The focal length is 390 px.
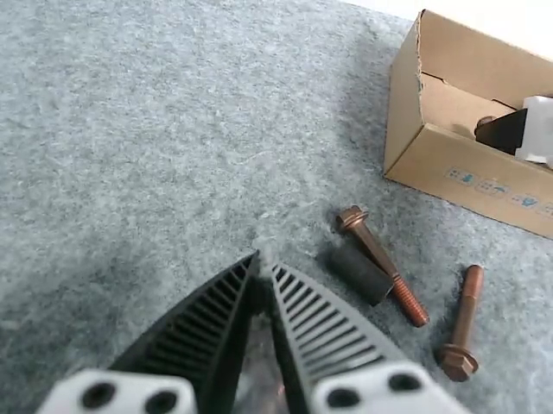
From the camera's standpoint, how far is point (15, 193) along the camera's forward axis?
18.9cm

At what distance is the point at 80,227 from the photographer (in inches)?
7.39

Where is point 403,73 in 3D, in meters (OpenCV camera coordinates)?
(0.098, -0.103, 0.302)

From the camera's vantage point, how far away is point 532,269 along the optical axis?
0.258 metres

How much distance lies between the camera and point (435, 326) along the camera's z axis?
21.1cm

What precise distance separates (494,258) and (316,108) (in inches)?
6.31

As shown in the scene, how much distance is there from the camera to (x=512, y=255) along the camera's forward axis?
0.260m

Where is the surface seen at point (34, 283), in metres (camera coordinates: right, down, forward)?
(-0.104, 0.033, 0.167)

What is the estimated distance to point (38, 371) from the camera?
0.490ft

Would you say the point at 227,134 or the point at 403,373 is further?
the point at 227,134

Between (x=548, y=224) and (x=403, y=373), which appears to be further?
(x=548, y=224)

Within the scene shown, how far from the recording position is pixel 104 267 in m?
0.179

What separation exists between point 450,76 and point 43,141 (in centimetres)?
33.0

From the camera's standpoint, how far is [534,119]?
246mm

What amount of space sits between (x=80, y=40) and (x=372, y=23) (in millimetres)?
277

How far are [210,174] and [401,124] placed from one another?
136mm

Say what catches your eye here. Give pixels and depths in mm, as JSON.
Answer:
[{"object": "copper bolt", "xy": [380, 263], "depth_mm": 216}, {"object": "black sleeve", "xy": [359, 270], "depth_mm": 205}]

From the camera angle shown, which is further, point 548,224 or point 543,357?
point 548,224
